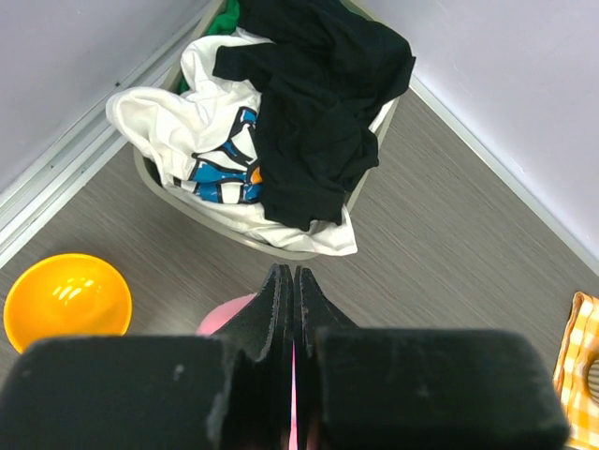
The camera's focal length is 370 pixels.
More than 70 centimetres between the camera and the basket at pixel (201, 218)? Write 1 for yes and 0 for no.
0
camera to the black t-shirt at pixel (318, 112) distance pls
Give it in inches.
17 inches
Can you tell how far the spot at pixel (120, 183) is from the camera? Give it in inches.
17 inches
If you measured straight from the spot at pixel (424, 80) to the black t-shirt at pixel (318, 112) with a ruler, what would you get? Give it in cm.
25 centimetres
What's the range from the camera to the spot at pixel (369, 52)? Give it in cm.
43 centimetres
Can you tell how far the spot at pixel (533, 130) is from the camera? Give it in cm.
54 centimetres
